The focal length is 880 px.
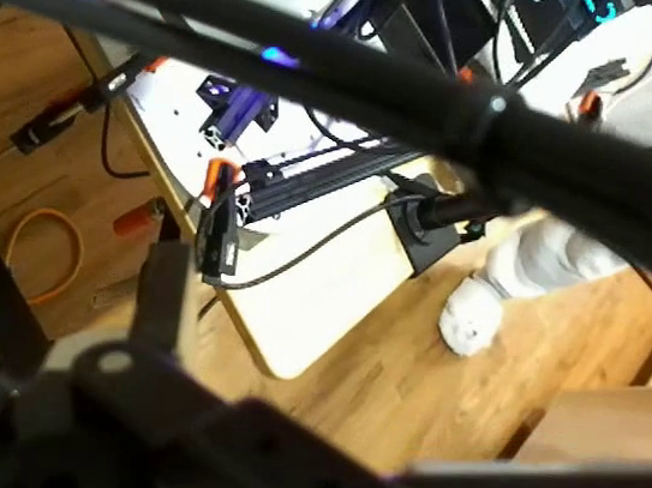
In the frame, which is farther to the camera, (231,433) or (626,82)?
(626,82)

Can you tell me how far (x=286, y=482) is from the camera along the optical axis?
8.7 centimetres

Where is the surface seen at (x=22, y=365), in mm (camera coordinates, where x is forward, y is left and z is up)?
(1355, 473, -188)

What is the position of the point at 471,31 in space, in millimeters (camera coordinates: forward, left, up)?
(909, -149, 220)

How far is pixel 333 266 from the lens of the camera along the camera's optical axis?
0.824m

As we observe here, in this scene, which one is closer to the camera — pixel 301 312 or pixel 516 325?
pixel 301 312

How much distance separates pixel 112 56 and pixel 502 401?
1683 mm

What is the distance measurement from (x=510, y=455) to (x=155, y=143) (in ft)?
5.484

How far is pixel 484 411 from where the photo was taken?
6.978 feet

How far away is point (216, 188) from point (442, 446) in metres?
1.427

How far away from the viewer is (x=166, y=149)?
28.14 inches

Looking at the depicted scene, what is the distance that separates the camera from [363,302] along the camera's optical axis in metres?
0.842

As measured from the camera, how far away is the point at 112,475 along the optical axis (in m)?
0.116

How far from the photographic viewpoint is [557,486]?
0.098m

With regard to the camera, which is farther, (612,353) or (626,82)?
(612,353)

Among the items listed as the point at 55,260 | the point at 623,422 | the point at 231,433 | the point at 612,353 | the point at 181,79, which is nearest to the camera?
the point at 231,433

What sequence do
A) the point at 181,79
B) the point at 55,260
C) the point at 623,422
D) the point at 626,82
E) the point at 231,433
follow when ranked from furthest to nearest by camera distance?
1. the point at 623,422
2. the point at 55,260
3. the point at 626,82
4. the point at 181,79
5. the point at 231,433

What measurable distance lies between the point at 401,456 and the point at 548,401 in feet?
1.732

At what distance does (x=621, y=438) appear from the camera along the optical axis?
2.010 m

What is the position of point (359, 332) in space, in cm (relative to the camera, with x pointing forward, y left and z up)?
(191.5, -7.0, -19.0)

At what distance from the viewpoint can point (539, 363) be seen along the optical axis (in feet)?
7.496

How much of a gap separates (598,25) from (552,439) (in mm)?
1340

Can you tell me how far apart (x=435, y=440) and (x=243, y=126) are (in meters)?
1.408
